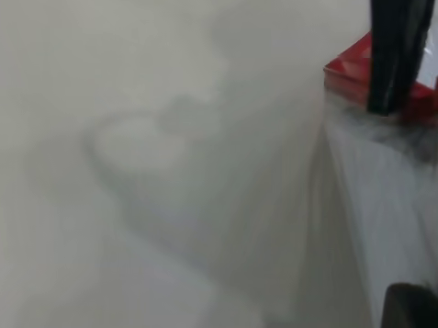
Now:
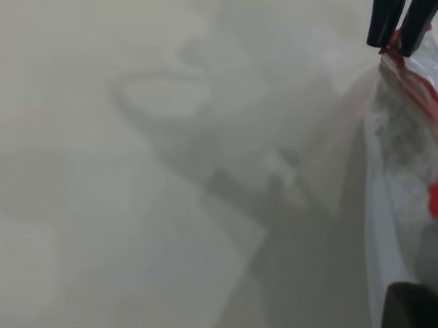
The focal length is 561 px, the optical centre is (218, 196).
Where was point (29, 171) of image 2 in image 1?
[25, 214]
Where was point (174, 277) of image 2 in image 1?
[187, 314]
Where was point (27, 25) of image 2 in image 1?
[9, 52]
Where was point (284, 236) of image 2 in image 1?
[302, 254]
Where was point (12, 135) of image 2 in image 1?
[4, 177]
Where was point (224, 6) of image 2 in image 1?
[216, 2]
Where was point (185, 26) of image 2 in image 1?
[177, 29]
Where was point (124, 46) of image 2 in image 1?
[113, 61]
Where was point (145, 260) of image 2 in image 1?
[155, 299]
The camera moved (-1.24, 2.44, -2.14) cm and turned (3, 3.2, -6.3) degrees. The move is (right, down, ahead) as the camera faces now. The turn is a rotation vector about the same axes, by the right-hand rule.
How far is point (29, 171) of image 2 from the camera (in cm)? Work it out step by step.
In image 1: (25, 214)
Lens distortion: small
Without the rotation = (25, 214) rotated by (-3, -3.2, 6.3) degrees = (-14, 221)
Disparity in y = 221 - 171 = 50 px
Pixels from centre = 221 - 196 = 25 px
Depth = (focal length · move down - pixels from centre · move ahead) / disparity = (561 · 2.44 - 25 · (-2.14)) / 50 = (1368.84 - (-53.5)) / 50 = 1422.34 / 50 = 28.4 cm
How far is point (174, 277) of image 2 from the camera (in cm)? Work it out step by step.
In image 1: (187, 314)
Lens distortion: small
Without the rotation = (187, 314) rotated by (-3, -3.2, 6.3) degrees = (140, 340)
Disparity in y = 340 - 277 = 63 px
Pixels from centre = 340 - 196 = 144 px
Depth = (focal length · move down - pixels from centre · move ahead) / disparity = (561 · 2.44 - 144 · (-2.14)) / 63 = (1368.84 - (-308.16)) / 63 = 1677 / 63 = 26.6 cm
